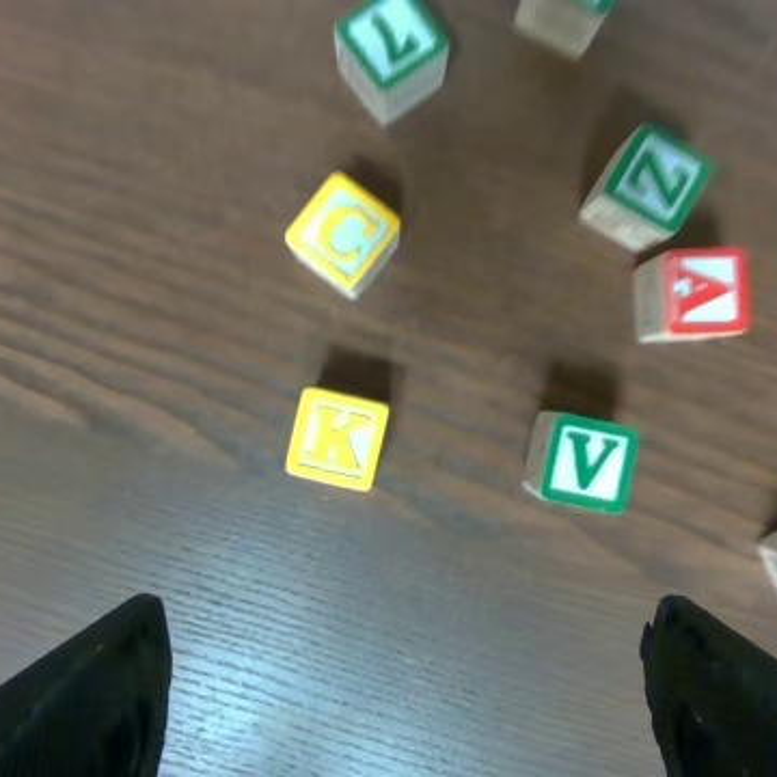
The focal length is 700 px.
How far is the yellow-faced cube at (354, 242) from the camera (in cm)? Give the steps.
True size ≈ 3.3 cm
Edge pixels: (306, 205), (383, 265)
Size in pixels = √((383 - 306)² + (265 - 205)²) = 98 px
Depth = focal length × true size / size in pixels = 700 × 3.3 / 98 = 23.6 cm
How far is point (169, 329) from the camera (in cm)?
26.8
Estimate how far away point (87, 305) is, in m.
0.27
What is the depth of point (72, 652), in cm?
7.4
